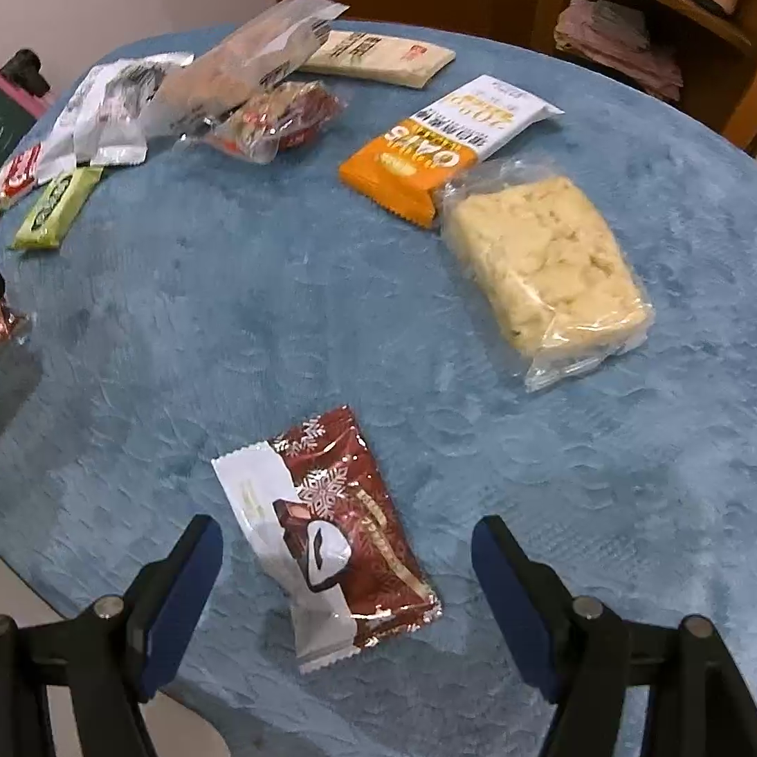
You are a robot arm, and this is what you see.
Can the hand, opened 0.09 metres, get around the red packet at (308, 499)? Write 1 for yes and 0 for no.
1
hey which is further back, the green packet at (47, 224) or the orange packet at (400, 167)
The green packet
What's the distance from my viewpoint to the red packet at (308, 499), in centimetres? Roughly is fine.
Approx. 14 centimetres
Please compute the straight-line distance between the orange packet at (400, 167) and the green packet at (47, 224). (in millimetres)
Approx. 204 millimetres
